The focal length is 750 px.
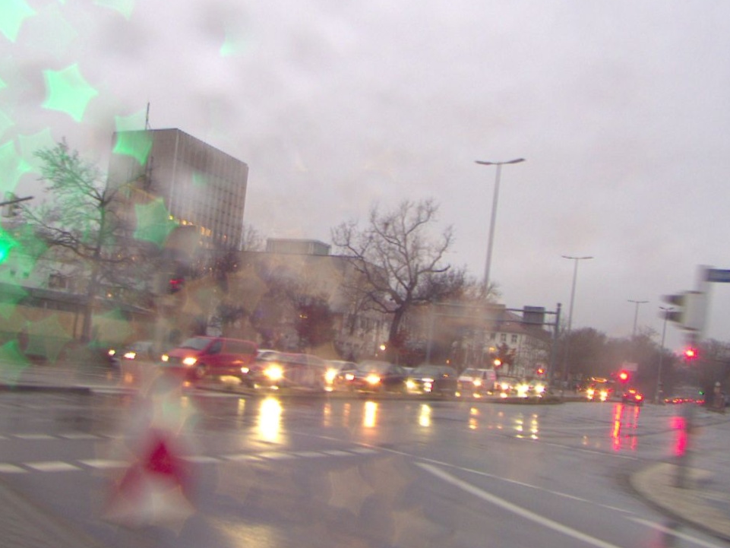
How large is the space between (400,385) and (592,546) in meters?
25.7

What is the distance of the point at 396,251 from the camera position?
77.8 meters

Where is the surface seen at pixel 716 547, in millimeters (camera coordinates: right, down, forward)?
(4030, 3059, 9004)

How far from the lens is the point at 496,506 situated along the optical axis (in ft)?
29.7

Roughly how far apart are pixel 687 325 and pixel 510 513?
582cm

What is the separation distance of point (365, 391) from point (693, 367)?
17256 mm

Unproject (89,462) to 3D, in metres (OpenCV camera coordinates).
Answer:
(-2.95, 1.93, 7.59)

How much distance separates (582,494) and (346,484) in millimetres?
3889

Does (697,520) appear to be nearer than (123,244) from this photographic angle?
Yes

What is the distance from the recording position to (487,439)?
16.4 meters

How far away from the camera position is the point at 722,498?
1217 cm

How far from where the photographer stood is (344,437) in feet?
44.5

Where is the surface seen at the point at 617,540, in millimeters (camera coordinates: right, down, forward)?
(2734, 2820, 8381)

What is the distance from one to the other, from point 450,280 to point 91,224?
1752 inches

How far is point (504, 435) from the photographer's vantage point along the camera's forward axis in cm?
1801

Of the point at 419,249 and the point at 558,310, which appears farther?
the point at 419,249

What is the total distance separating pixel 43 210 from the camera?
43.5 meters

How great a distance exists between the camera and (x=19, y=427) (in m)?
9.75

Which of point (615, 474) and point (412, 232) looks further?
point (412, 232)

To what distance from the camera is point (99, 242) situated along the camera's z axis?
44.3 meters

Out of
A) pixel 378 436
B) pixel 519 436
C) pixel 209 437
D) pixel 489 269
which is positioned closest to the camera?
pixel 209 437

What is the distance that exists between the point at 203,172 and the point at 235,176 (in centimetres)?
17

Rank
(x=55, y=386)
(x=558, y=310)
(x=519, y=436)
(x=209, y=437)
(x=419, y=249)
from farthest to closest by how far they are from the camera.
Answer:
(x=419, y=249)
(x=558, y=310)
(x=519, y=436)
(x=55, y=386)
(x=209, y=437)
